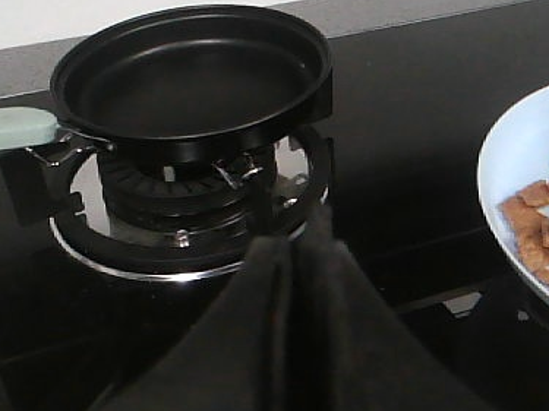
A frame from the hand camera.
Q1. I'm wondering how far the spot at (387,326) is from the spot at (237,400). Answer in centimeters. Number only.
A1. 2.4

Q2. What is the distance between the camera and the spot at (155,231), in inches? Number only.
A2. 16.4

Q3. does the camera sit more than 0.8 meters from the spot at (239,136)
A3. No

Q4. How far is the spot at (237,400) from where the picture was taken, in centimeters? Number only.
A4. 7.3

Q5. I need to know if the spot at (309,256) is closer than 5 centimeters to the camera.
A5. No

